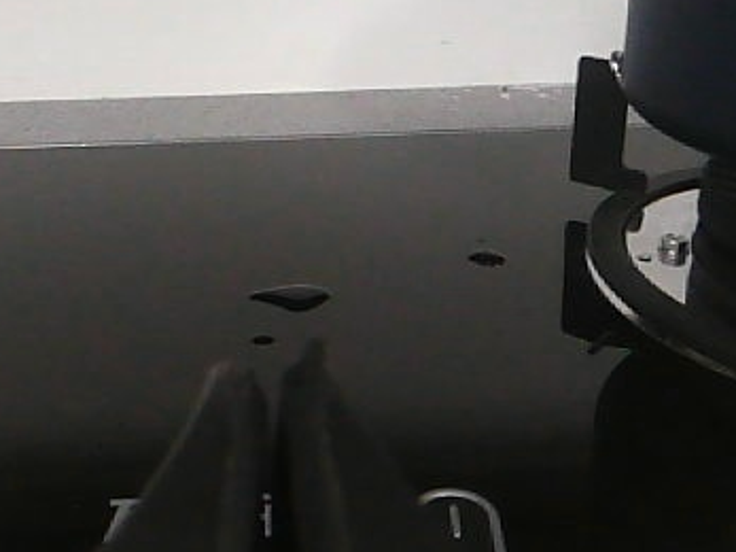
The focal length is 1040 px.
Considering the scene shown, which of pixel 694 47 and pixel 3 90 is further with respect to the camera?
pixel 3 90

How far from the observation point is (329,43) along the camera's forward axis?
1.880 feet

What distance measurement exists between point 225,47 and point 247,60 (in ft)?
0.046

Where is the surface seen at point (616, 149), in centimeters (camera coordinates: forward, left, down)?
(40.5, -9.4, -4.8)

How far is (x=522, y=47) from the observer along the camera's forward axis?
586 mm

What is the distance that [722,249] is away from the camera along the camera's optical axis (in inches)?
13.18

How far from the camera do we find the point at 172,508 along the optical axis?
0.242 feet

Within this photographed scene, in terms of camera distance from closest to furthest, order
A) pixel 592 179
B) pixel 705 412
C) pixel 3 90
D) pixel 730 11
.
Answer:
pixel 730 11 < pixel 705 412 < pixel 592 179 < pixel 3 90

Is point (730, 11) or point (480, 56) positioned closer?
point (730, 11)

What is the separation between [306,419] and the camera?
0.302 ft

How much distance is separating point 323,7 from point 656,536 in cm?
37.9

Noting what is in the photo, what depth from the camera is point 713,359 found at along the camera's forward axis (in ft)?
1.023

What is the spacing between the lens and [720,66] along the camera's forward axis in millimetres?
287

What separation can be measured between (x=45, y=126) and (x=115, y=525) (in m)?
0.324

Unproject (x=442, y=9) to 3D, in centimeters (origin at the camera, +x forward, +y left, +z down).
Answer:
(57.1, -4.2, -14.7)

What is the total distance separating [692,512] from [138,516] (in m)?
0.216

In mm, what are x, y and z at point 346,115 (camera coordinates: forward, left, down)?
(542, 11, -83)

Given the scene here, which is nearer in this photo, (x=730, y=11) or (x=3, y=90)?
(x=730, y=11)

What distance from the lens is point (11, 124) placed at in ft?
1.747

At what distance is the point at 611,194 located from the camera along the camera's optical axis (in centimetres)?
44.0

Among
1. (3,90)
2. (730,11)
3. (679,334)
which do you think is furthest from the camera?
(3,90)

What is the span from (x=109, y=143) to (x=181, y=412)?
0.239 meters

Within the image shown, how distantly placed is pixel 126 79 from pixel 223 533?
530 millimetres
